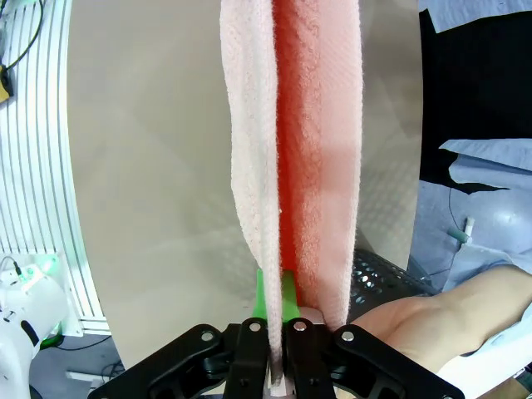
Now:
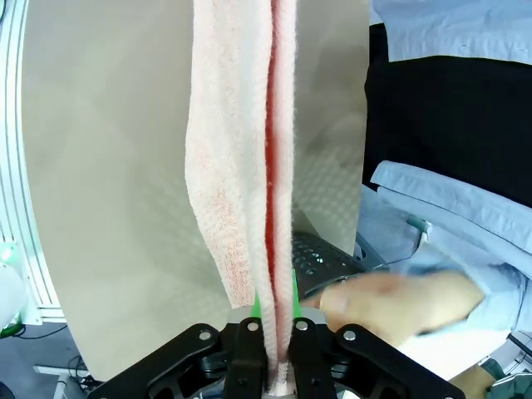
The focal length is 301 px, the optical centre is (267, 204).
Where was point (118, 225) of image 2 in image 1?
[172, 242]
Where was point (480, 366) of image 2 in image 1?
[515, 379]
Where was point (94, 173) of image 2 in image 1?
[148, 188]
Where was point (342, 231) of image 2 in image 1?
[398, 247]
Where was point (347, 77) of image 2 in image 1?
[403, 91]
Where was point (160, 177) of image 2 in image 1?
[217, 193]
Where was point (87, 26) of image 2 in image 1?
[137, 36]
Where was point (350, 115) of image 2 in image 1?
[406, 130]
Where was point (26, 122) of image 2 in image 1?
[73, 135]
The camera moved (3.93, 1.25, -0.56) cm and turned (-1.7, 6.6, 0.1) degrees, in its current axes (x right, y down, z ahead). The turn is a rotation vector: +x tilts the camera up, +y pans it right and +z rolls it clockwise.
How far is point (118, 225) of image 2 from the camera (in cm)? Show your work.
In image 1: (172, 242)
Lens distortion: too large to triangulate
Depth by eye ≈ 45.2 cm
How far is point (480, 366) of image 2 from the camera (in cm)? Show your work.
In image 1: (515, 379)
Lens distortion: too large to triangulate
Depth by eye ≈ 115.8 cm
